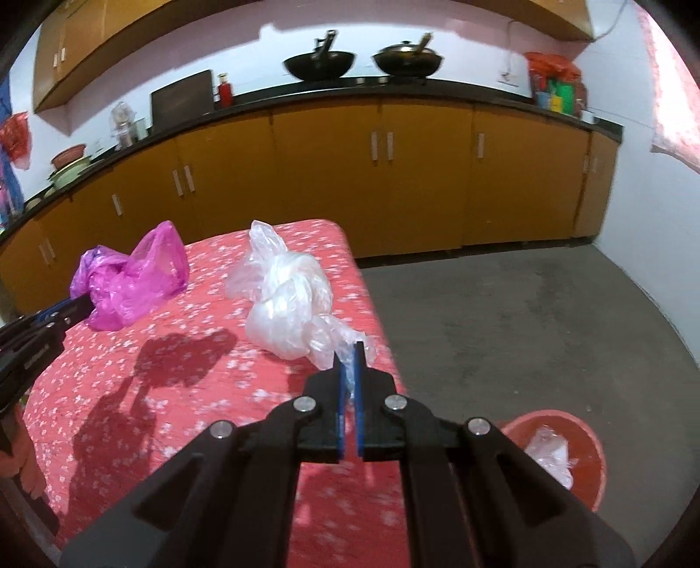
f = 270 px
**I need to know: is pixel x=551, y=209 nearer the camera than pixel x=560, y=419 is? Return a boolean.**
false

**Work out how far pixel x=317, y=482 is from the camera's viewpoint.**
roughly 148 mm

**Distance between pixel x=417, y=326 and pixel x=317, y=482 please**
roughly 831 mm

**In terms of depth, which comes first from the camera: pixel x=417, y=326 or pixel x=484, y=213?**
pixel x=417, y=326

